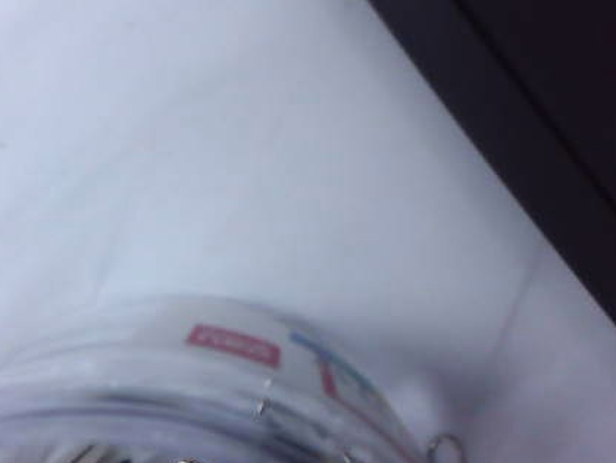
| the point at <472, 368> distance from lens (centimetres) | 13 |
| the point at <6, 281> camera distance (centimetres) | 13 |
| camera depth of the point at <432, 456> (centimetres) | 13 |
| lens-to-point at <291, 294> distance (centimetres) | 13 |
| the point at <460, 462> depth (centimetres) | 13 |
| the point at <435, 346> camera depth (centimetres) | 13 |
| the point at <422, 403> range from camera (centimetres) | 13 |
